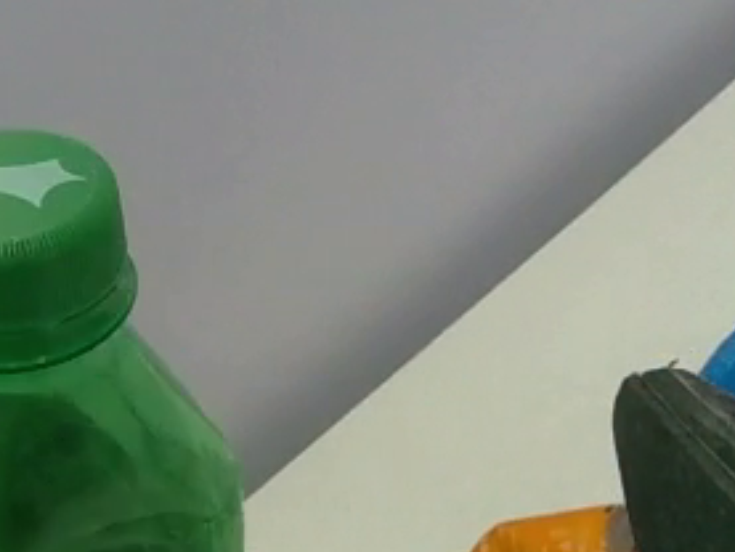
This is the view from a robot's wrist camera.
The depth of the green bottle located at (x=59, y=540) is 15 centimetres.
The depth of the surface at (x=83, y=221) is 14 centimetres.
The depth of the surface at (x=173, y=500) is 16 centimetres.
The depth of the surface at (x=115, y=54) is 70 centimetres.
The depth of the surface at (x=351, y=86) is 77 centimetres.
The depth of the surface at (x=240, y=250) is 78 centimetres.
